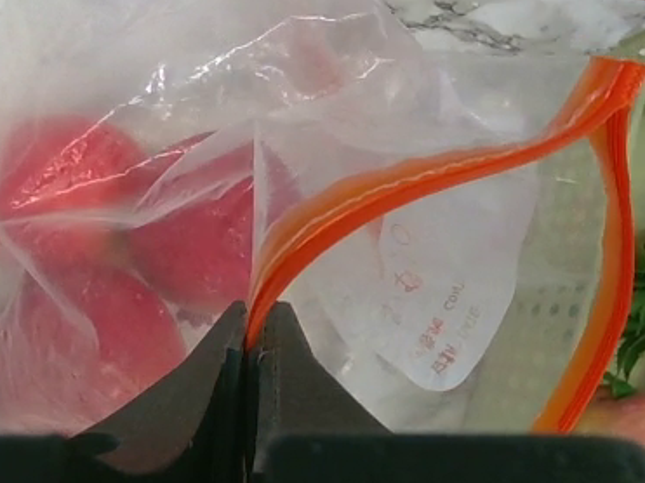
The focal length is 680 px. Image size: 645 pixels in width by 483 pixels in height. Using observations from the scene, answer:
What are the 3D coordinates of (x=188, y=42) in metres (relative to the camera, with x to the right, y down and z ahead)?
(-0.075, -0.112, 0.378)

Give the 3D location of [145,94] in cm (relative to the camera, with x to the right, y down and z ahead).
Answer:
(-9.7, -8.0, 36.5)

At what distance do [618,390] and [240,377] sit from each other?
392 millimetres

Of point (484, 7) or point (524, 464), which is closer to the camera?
point (524, 464)

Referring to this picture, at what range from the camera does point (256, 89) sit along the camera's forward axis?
15.45 inches

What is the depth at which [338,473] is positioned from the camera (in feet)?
0.11

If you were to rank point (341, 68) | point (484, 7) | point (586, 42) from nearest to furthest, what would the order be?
point (341, 68) → point (484, 7) → point (586, 42)

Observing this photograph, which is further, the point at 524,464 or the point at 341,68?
the point at 341,68

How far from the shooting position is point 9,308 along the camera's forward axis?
0.32 metres

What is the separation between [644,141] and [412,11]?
0.676 ft

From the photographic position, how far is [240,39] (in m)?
0.39

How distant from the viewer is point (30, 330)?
0.32m

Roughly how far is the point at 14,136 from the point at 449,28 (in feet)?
0.90

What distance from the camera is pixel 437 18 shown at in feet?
1.45

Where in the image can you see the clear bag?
[164, 49]

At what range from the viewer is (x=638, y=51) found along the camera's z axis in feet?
1.35

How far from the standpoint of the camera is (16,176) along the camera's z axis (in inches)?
12.83
